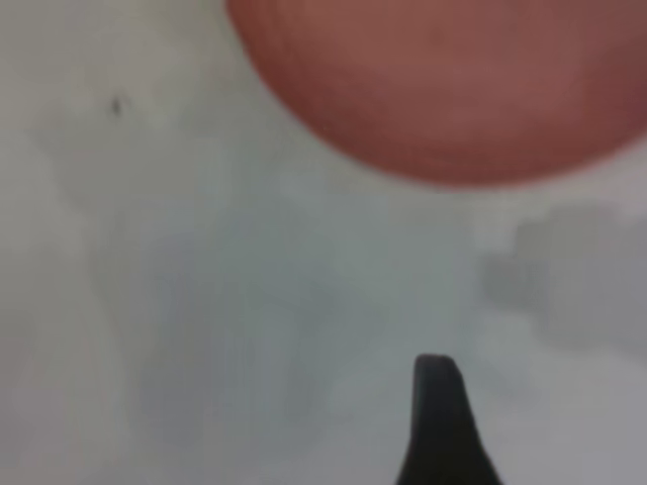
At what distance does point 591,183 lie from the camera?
0.228 metres

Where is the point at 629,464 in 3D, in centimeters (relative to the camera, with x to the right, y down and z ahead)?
(11.9, 8.3, 23.7)

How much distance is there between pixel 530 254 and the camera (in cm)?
24.0

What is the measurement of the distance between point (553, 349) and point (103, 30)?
0.250m

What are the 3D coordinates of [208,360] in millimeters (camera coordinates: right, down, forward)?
(-54, 56, 305)

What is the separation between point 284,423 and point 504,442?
101 mm

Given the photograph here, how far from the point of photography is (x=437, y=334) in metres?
0.259

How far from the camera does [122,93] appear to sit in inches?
11.81

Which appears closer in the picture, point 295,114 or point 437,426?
point 437,426

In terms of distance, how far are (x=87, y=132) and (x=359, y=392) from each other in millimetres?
185

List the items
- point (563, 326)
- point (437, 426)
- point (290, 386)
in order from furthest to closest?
1. point (290, 386)
2. point (563, 326)
3. point (437, 426)

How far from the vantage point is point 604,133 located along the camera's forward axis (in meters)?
0.218

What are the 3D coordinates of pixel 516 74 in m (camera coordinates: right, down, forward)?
(0.073, -0.064, 0.228)

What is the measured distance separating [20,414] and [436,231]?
0.888ft

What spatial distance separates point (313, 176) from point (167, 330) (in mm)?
113

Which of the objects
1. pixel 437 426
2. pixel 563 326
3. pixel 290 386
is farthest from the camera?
pixel 290 386

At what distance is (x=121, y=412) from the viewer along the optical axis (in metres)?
0.333

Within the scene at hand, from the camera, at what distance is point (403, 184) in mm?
255

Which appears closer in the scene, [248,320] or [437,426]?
[437,426]

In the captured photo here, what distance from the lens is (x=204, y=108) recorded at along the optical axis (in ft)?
0.933

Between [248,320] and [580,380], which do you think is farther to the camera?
[248,320]

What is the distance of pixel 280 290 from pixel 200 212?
54mm

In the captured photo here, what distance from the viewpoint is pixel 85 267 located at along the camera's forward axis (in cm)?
32.6
